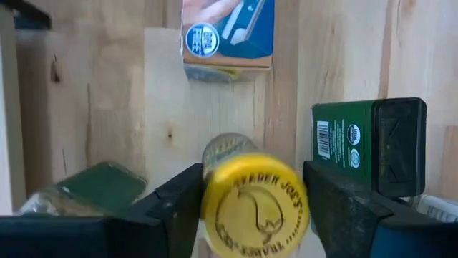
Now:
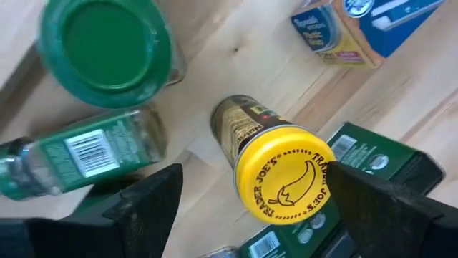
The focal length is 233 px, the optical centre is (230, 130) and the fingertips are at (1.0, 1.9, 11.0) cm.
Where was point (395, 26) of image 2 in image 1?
[253, 28]
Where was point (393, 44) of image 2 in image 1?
[267, 40]
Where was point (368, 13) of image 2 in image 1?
[221, 40]
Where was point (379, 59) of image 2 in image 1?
[266, 60]
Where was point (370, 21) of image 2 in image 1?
[229, 44]
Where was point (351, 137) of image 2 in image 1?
[322, 120]
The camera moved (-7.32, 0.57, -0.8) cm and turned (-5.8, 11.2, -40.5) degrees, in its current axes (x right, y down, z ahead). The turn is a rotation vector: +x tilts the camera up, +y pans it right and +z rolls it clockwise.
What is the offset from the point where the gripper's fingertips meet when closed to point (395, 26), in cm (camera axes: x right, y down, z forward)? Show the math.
In image 1: (253, 28)
Lens distortion: small
Without the rotation = (253, 28) rotated by (5.8, -11.2, 40.5) degrees = (281, 29)
Disparity in x = 281 - 395 = -114 px
Pixels from centre = 281 - 230 = 51 px
Depth = (focal length * move right - pixels from centre * move ahead) / disparity = (233 * (-7.32) - 51 * (-0.8)) / (-114) = (-1705.56 - (-40.8)) / (-114) = -1664.76 / (-114) = 14.6 cm
Right of the camera ~ 10.5 cm
Down from the camera ~ -6.6 cm
From the fingertips = (right, down, depth) - fingertips = (10.5, -6.6, 14.6) - (1.0, 1.9, 11.0) = (9.5, -8.5, 3.6) cm
Would the fingertips close on that exact spot? no
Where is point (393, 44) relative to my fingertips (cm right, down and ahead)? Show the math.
In image 1: (267, 40)
Lens distortion: small
Without the rotation = (267, 40) rotated by (5.8, -11.2, 40.5) degrees = (283, 49)
Disparity in x = 283 - 393 = -110 px
Pixels from centre = 283 - 230 = 53 px
Depth = (focal length * move right - pixels from centre * move ahead) / disparity = (233 * (-7.32) - 53 * (-0.8)) / (-110) = (-1705.56 - (-42.4)) / (-110) = -1663.16 / (-110) = 15.1 cm
Right of the camera ~ 10.7 cm
Down from the camera ~ -5.7 cm
From the fingertips = (right, down, depth) - fingertips = (10.7, -5.7, 15.1) - (1.0, 1.9, 11.0) = (9.7, -7.6, 4.1) cm
Would the fingertips close on that exact spot? no
